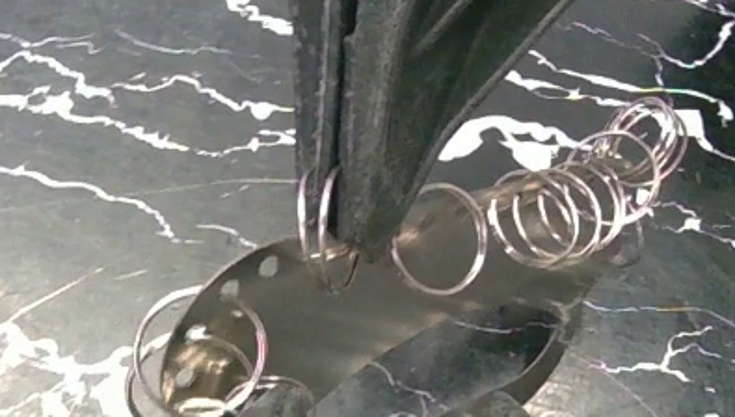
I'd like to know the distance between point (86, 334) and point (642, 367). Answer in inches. 6.7 inches
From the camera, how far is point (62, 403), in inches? 8.9 inches
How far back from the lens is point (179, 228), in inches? 10.3 inches
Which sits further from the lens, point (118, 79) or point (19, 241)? point (118, 79)
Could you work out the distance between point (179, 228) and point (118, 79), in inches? 2.6 inches
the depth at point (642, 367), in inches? 9.7 inches
